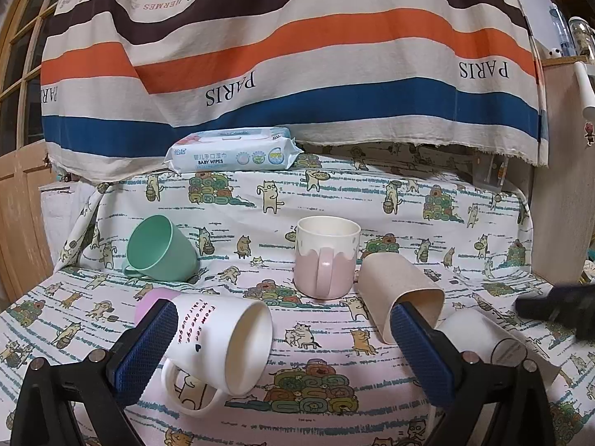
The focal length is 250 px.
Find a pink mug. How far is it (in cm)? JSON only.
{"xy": [325, 240], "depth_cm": 28.7}
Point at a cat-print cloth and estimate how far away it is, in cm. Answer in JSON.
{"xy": [337, 409], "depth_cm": 16.0}
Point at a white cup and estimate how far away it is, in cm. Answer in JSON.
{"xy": [220, 344], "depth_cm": 14.8}
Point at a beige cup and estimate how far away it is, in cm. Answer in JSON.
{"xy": [389, 279], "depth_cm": 24.3}
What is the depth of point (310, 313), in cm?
29.0
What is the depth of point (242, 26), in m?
0.36
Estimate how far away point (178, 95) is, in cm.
39.4
